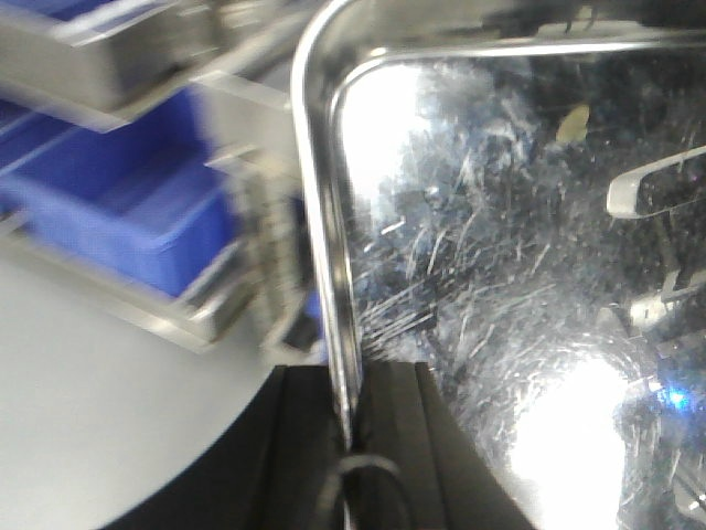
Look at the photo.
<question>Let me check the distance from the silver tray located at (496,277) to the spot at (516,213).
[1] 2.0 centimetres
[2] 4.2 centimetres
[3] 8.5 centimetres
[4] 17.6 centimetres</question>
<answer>1</answer>
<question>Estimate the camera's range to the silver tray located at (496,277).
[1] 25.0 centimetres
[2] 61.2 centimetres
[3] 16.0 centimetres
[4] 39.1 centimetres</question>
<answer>3</answer>
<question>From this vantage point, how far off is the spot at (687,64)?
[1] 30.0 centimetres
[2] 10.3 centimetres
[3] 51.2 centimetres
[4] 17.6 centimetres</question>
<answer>4</answer>
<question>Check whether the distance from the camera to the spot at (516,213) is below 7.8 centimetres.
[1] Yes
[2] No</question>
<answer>2</answer>
